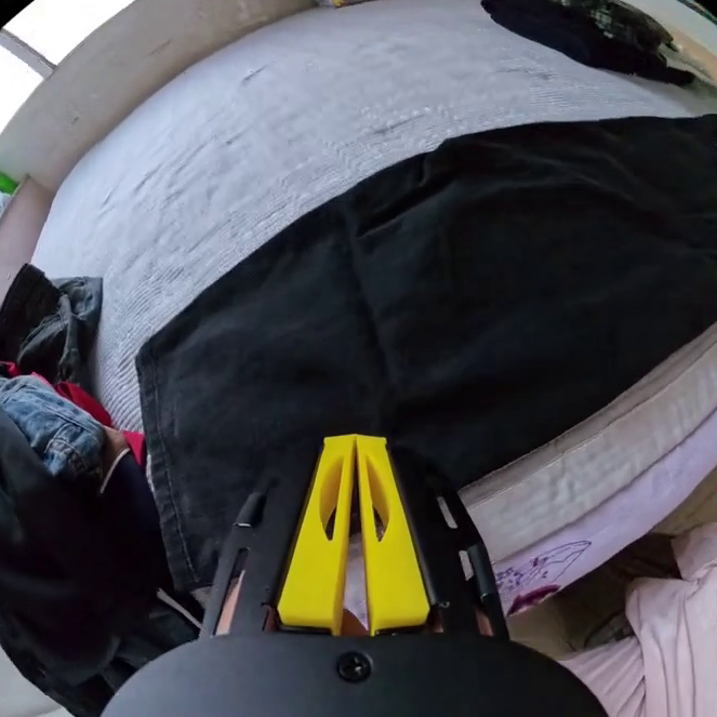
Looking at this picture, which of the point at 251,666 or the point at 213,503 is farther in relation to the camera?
the point at 213,503

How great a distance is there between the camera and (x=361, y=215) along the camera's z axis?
30.6cm

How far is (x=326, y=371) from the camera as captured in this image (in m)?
0.263

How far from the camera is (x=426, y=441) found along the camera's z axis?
227mm

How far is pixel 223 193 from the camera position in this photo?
458 millimetres

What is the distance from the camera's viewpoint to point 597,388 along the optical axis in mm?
206

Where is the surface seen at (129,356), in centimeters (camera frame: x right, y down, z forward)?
(-33.9, -2.1, 38.4)

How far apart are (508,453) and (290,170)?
18.48 inches

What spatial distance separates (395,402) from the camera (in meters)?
0.241

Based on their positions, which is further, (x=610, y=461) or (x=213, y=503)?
(x=213, y=503)

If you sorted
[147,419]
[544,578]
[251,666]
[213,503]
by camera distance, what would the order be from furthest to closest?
[147,419], [213,503], [544,578], [251,666]

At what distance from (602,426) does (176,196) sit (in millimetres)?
752

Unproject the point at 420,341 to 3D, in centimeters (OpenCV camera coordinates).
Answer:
(5.1, -1.5, 25.1)

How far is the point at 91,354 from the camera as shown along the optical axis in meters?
0.435

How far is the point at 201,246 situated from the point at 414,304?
34.2cm

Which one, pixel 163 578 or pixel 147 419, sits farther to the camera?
pixel 147 419

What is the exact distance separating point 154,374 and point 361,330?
265 mm

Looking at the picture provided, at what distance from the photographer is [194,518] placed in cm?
24.2

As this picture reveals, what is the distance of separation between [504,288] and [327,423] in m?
0.190

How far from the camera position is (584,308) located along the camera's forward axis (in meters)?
0.225

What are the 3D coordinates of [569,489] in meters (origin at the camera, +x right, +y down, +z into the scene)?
(0.172, 0.096, 0.195)

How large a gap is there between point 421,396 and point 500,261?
142 millimetres

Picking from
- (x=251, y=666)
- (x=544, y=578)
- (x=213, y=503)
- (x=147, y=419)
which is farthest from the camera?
(x=147, y=419)
